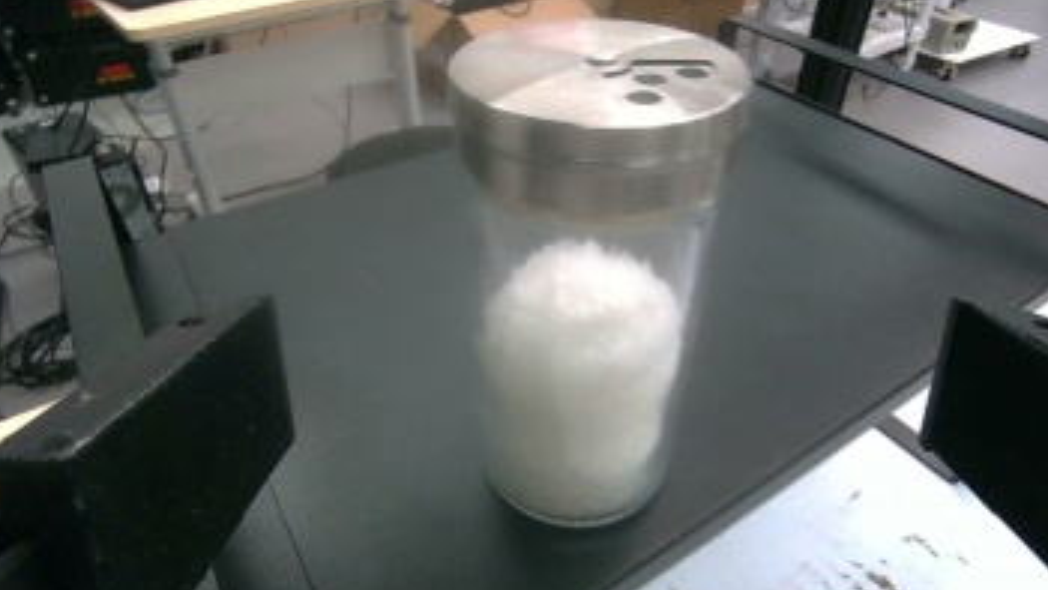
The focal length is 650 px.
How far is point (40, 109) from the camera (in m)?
2.259
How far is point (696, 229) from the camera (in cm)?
10.6
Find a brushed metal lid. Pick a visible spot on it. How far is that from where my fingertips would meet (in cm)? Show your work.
Where the fingertips would meet: pixel (595, 337), depth ~ 11.4 cm
Brushed metal lid: pixel (597, 103), depth ~ 9.3 cm
Forward = object depth - fingertip depth = 9.3 - 11.4 = -2.1 cm
Right of the fingertips ~ -0.1 cm
Down from the fingertips ~ -3.5 cm
Total distance = sqrt(forward**2 + right**2 + down**2) = sqrt((-2.1)**2 + (-0.1)**2 + (-3.5)**2) = 4.1 cm
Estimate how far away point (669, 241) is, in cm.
10.3
